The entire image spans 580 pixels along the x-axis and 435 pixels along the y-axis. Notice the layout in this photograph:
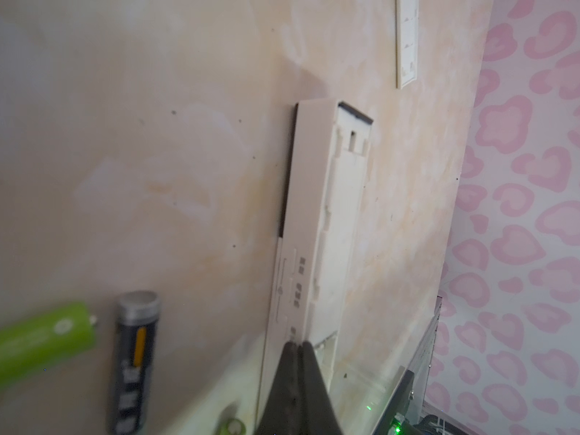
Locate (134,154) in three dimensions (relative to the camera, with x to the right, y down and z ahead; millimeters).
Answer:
(-39, -15, 62)

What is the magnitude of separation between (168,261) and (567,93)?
23.50 inches

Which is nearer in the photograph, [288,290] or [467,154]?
[288,290]

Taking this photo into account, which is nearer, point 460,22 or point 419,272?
point 460,22

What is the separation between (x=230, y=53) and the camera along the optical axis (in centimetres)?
7.5

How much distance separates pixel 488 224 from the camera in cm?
47.2

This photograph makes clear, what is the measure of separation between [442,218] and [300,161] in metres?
0.364

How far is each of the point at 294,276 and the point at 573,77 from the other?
56.3cm

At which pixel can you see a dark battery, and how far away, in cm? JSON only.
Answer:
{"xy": [133, 357], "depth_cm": 6.2}

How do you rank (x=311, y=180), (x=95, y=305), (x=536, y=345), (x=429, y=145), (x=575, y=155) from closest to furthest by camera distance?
(x=95, y=305) < (x=311, y=180) < (x=429, y=145) < (x=575, y=155) < (x=536, y=345)

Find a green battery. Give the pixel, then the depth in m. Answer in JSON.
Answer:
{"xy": [25, 339], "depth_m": 0.048}

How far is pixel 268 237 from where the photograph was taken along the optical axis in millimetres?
102

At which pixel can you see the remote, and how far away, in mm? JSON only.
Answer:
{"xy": [318, 225], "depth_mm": 91}

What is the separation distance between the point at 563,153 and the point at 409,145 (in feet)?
1.300

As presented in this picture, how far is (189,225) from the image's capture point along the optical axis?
0.249ft

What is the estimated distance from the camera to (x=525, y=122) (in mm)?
412

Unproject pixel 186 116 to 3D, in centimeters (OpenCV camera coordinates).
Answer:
(-2.9, -2.7, 6.9)

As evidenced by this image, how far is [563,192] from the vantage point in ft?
1.303

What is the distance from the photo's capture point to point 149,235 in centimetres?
6.8

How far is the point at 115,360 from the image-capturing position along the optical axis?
6.7cm
